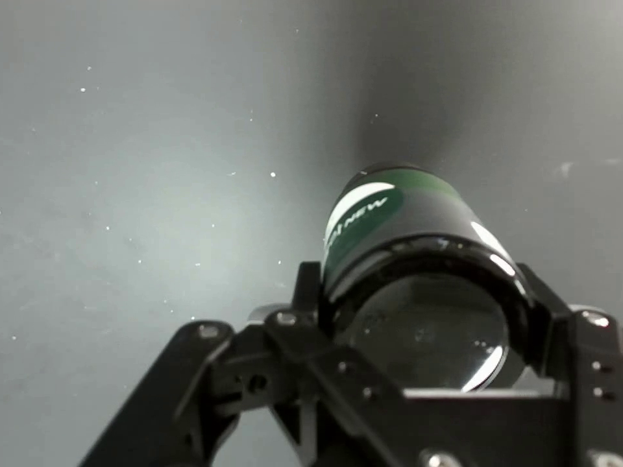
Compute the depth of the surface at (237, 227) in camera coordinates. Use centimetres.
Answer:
About 31.6 cm.
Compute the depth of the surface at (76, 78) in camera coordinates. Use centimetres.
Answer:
About 28.6 cm.
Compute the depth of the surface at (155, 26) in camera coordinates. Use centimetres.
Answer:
About 27.9 cm.
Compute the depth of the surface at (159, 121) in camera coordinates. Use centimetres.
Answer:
About 29.5 cm.
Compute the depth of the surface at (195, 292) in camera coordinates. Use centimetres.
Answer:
About 32.9 cm.
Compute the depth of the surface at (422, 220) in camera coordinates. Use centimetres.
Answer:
About 15.0 cm.
